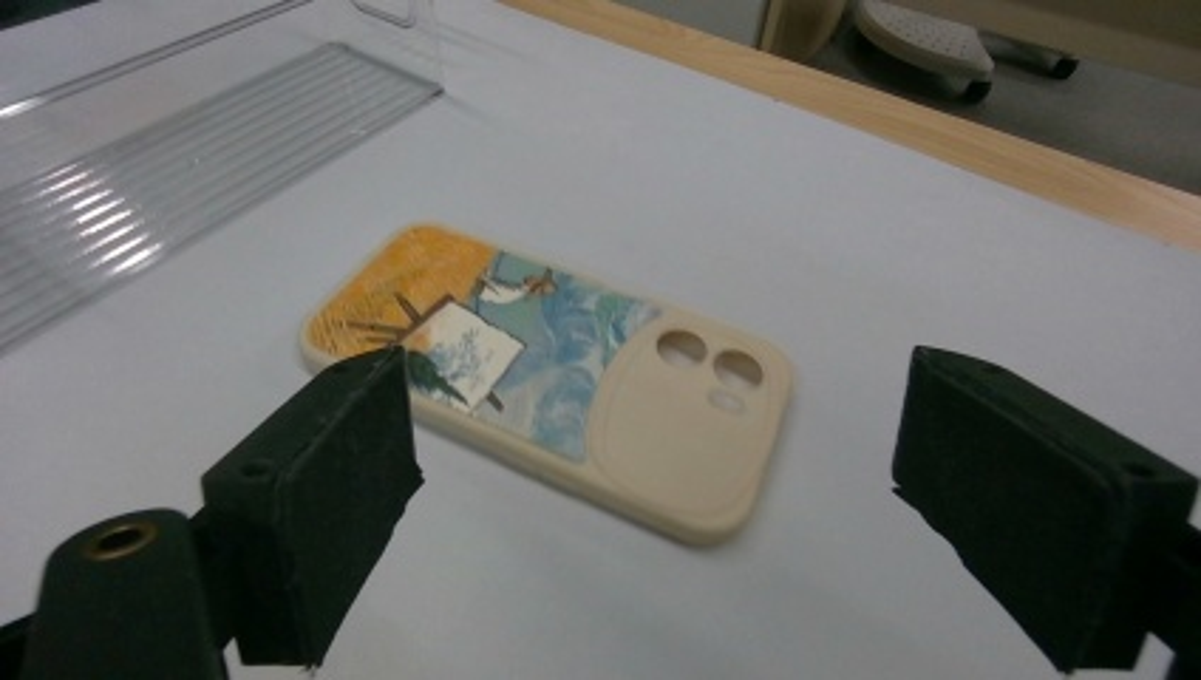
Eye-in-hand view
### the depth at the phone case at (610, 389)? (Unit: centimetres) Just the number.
21.0

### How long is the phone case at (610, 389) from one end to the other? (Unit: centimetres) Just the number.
16.4

